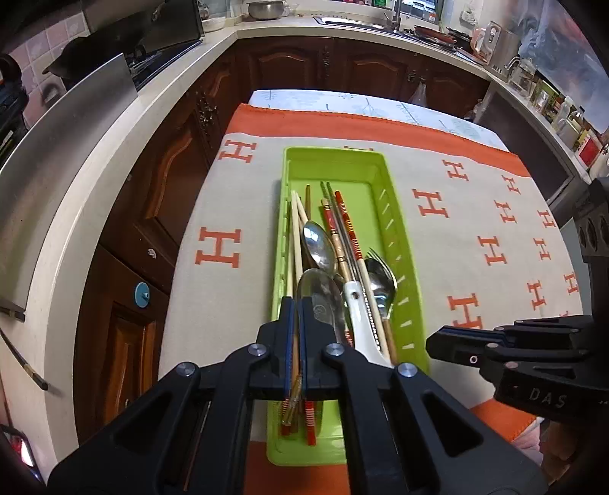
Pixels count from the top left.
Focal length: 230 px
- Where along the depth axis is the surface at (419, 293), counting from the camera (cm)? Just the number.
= 16.7
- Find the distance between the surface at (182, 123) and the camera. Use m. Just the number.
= 0.374
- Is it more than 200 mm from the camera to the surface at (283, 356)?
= no
